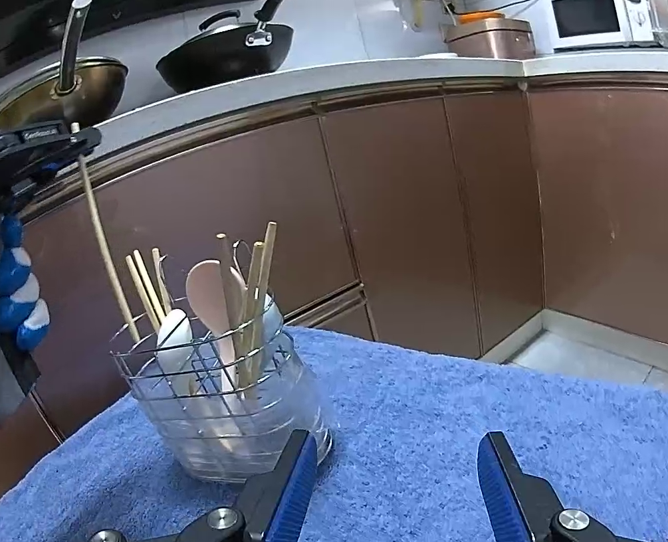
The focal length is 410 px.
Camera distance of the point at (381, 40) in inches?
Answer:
Roughly 51.4 in.
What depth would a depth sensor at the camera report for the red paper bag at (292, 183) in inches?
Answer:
I don't see the red paper bag anywhere in the frame.
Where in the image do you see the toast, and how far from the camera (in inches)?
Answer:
No toast in view, so I can't say.
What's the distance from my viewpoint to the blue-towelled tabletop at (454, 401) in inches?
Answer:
About 12.4 in.
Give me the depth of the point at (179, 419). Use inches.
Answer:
It's 10.5 in away.
